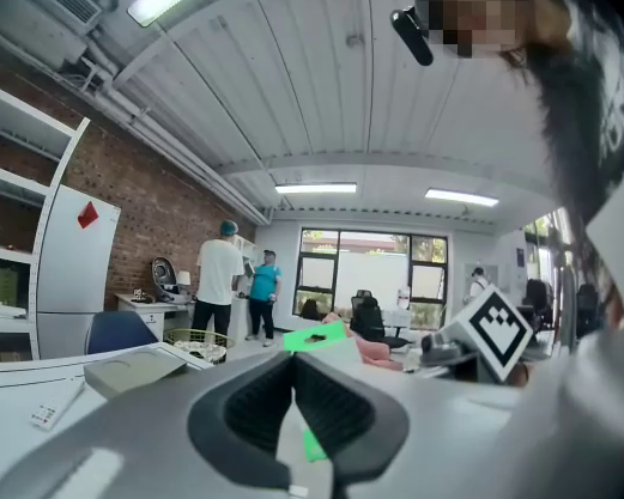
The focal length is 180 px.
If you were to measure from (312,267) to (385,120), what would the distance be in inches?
129.83

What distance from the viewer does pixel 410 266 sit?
159.05 inches

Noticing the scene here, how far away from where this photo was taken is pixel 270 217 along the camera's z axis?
4.32 meters

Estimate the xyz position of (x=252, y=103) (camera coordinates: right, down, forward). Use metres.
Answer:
(-0.605, -1.627, 1.638)

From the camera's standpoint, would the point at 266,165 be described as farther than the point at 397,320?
No

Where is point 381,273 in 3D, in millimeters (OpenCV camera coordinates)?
(1631, 542, 4120)

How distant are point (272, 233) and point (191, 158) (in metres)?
2.74

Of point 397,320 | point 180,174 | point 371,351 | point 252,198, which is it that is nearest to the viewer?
point 371,351

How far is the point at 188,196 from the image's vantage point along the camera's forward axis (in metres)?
2.39

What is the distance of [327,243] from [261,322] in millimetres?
2380

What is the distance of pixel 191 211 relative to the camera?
8.120 ft

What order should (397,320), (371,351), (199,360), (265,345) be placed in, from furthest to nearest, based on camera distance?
(397,320) → (265,345) → (371,351) → (199,360)

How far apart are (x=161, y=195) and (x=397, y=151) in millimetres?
3216

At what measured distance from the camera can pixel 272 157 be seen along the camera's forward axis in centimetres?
256.3

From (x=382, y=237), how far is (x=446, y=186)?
1831mm

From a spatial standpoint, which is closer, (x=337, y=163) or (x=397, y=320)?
(x=337, y=163)

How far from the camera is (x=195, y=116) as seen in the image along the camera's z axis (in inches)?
66.87

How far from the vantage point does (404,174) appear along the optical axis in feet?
8.81

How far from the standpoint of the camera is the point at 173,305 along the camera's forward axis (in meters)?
1.55

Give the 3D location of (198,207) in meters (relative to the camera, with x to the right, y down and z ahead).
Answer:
(-1.865, -0.735, 2.623)

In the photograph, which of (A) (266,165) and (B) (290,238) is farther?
(B) (290,238)

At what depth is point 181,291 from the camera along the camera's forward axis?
1.93 metres

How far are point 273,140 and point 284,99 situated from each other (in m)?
0.66
